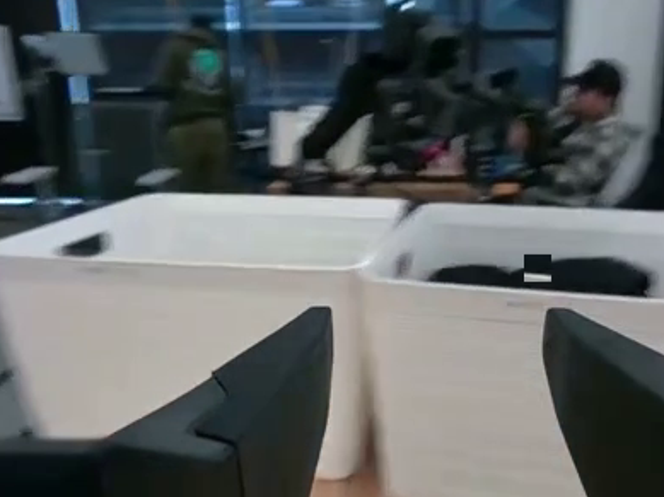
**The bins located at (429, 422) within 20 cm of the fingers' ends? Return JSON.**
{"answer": false}

